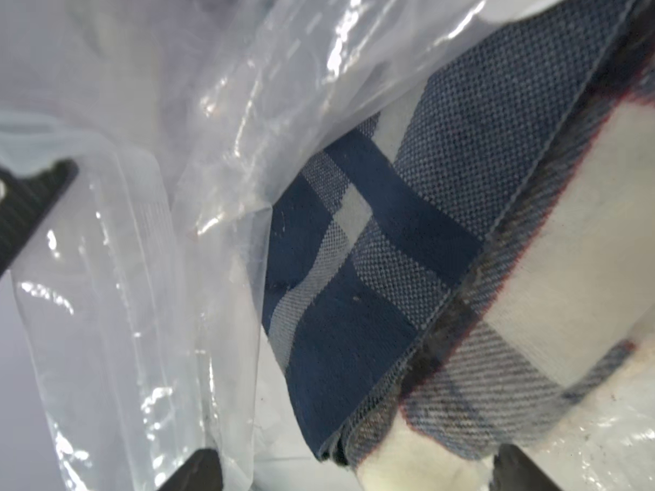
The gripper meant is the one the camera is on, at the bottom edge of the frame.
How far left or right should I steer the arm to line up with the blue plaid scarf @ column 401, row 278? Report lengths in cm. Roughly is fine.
Right by 2 cm
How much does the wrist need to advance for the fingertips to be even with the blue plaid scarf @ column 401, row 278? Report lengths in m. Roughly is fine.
About 0.08 m
